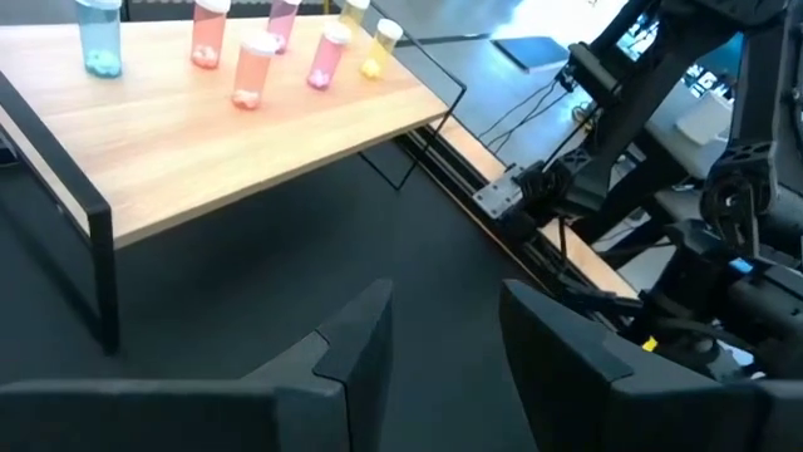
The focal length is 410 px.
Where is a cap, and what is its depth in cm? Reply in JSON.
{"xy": [335, 30], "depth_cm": 37.5}
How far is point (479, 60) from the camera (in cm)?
331.2
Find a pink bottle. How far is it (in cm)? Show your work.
Position in the image: (202, 24)
Opposite edges: (193, 32), (223, 35)
Size in pixels = √((223 − 193)² + (35 − 32)²) = 30 px
Real size ≈ 2.4 cm
Distance from the camera = focal length × real size / size in pixels = 410 × 2.4 / 30 = 32.8 cm
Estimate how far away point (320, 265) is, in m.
0.47
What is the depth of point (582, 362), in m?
0.06
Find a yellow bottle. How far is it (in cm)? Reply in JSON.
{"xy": [389, 30], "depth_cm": 43.2}
